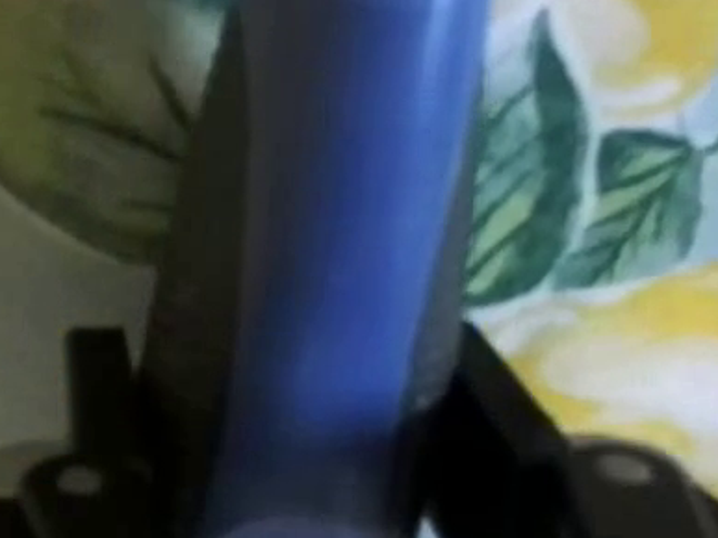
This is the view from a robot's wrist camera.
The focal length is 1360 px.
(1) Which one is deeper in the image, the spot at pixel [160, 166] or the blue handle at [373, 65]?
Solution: the spot at pixel [160, 166]
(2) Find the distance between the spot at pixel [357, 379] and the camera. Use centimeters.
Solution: 14.5 centimeters
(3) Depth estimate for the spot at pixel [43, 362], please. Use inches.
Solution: 6.9 inches
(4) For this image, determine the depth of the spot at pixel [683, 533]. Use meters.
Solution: 0.125 meters
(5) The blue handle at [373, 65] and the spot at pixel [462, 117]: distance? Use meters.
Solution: 0.012 meters
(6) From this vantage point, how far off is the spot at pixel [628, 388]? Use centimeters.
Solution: 19.4 centimeters
